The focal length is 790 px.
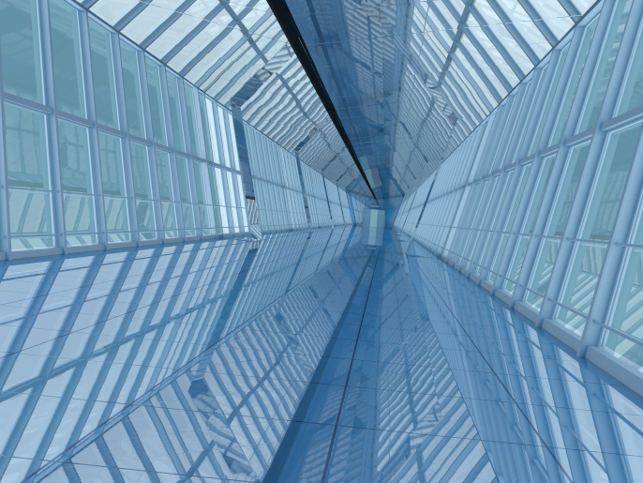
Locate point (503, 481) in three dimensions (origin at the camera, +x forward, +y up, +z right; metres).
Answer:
(3.70, -0.91, 0.75)

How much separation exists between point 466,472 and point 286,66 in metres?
12.4

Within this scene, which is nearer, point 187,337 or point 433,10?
point 187,337

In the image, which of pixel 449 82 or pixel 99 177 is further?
pixel 449 82

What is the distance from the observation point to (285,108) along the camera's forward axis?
2387cm

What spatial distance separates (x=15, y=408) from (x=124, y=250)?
12055 millimetres

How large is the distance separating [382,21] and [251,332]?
6080 millimetres

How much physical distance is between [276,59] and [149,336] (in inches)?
366

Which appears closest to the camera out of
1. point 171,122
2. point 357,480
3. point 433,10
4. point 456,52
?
point 357,480

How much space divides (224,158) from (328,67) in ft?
38.6

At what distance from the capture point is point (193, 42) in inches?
629

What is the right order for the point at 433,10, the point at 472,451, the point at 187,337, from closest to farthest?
the point at 472,451, the point at 187,337, the point at 433,10

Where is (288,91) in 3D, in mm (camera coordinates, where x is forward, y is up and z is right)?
(19485, 3484, -851)

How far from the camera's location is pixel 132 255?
15.0m

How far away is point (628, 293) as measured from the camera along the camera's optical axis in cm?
2239

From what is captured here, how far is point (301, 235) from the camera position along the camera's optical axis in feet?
121

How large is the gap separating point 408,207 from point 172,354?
2307 inches

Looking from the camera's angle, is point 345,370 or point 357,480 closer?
point 357,480

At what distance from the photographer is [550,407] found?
522 centimetres

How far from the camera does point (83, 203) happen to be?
31.5 m

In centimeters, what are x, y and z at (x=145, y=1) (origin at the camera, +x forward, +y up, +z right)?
(1290, 381, -296)

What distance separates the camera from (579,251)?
66.8ft

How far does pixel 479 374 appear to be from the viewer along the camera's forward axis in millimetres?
6113
